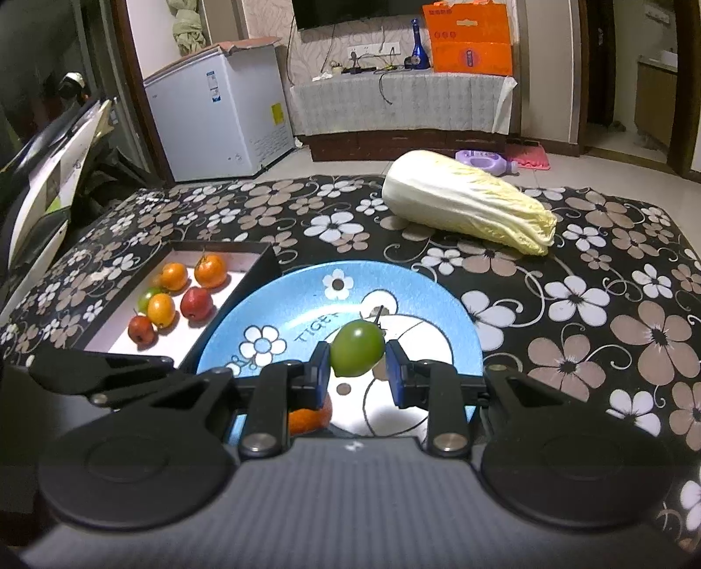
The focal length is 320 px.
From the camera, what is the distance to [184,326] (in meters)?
0.303

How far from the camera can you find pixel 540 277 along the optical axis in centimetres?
29.0

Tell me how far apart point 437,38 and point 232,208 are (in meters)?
1.407

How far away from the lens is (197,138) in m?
1.843

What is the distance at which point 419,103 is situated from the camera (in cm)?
150.3

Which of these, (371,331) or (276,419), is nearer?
(276,419)

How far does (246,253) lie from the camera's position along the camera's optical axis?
343 millimetres

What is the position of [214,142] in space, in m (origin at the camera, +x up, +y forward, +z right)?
(0.806, 1.820, -0.899)

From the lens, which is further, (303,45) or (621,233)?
(303,45)

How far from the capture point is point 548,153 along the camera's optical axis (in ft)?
5.595

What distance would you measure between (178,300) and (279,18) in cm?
226.4

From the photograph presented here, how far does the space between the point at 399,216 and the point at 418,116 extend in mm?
1399

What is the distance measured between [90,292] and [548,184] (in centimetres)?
178.2

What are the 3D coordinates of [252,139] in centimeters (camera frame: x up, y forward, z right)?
(80.4, 183.3, -64.0)

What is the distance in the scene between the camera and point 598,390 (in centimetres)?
18.5

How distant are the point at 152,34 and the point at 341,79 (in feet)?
5.212

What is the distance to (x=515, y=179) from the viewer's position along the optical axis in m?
1.457

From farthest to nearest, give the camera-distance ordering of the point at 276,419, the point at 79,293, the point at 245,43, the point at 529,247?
the point at 245,43, the point at 79,293, the point at 529,247, the point at 276,419

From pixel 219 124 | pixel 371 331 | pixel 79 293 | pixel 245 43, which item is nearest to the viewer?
pixel 371 331

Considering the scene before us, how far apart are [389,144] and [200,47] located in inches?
68.31

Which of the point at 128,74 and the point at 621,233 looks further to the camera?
the point at 128,74

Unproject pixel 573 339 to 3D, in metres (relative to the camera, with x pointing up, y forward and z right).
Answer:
(-0.059, 0.227, 0.184)

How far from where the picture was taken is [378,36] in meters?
1.659
